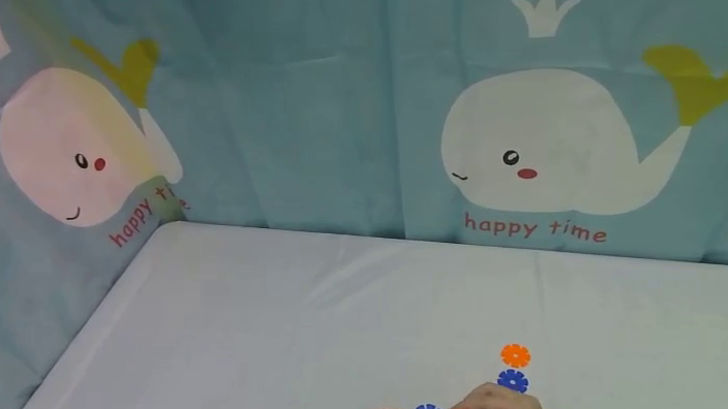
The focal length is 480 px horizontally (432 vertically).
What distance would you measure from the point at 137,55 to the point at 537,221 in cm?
51.5

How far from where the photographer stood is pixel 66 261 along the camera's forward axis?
60.7 cm

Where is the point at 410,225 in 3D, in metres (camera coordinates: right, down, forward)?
(0.066, 0.034, 0.677)

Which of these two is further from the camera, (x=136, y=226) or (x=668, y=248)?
(x=136, y=226)

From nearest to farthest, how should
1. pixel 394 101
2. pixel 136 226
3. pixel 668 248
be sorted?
pixel 394 101 < pixel 668 248 < pixel 136 226

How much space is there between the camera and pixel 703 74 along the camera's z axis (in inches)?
17.39

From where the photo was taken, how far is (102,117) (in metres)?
0.665

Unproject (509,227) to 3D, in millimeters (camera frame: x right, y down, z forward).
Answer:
(195, 34, 640)

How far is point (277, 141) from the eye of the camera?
0.616m

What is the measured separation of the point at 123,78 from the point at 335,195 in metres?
0.290

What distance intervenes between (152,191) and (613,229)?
66.2 cm

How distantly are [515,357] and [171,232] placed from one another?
0.543 meters

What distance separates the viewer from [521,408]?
0.412 metres

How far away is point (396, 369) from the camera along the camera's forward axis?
531 mm

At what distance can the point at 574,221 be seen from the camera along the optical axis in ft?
1.996

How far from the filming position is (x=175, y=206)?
2.547 ft

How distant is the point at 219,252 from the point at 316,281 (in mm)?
164

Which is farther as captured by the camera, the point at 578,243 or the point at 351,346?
the point at 578,243

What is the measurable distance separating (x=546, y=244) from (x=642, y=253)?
4.90 inches

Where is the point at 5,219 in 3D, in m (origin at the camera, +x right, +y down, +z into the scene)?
(-0.385, 0.019, 0.531)

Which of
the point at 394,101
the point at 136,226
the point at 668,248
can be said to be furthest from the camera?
the point at 136,226

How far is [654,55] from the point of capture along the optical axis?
17.42 inches

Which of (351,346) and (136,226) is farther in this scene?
(136,226)
